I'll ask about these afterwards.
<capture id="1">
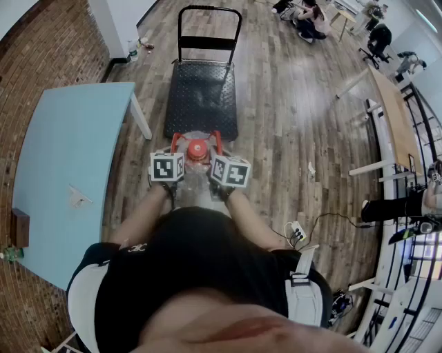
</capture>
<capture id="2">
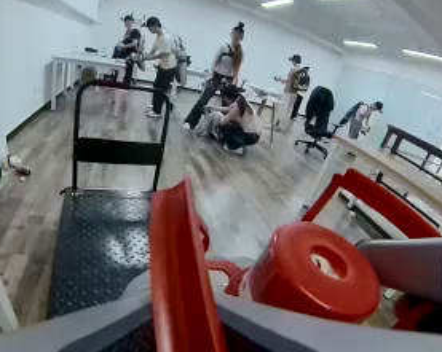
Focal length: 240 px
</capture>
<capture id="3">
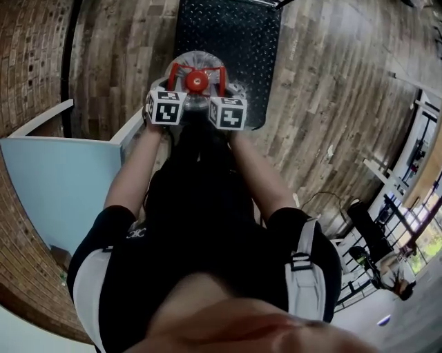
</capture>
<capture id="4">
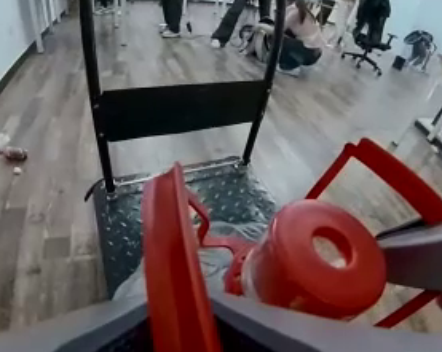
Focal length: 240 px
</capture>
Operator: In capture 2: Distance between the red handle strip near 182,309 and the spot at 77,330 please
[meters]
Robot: 0.033 meters
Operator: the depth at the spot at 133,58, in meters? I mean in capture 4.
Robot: 1.966 meters
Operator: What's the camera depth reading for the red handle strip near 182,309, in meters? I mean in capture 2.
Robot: 0.071 meters
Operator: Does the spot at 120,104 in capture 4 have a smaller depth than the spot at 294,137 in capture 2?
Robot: Yes
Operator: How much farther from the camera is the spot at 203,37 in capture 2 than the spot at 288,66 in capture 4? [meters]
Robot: 3.267 meters
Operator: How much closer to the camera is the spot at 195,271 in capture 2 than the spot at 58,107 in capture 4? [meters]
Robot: 1.159 meters
